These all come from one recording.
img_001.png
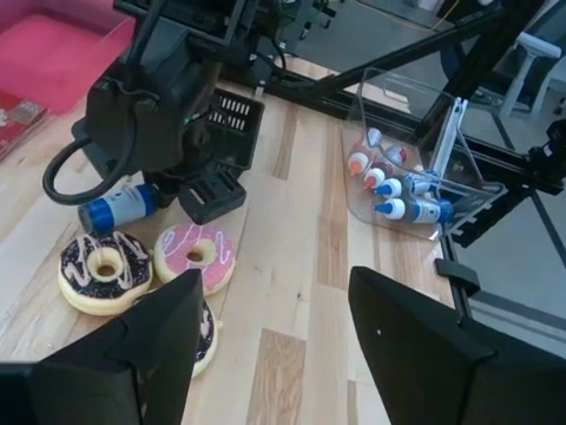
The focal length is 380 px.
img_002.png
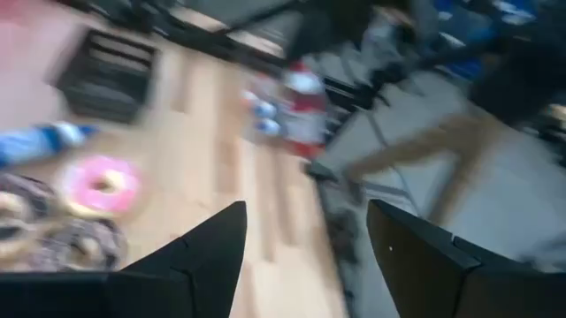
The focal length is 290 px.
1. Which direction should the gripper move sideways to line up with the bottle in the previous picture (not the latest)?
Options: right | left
left
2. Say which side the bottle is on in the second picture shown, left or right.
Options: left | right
left
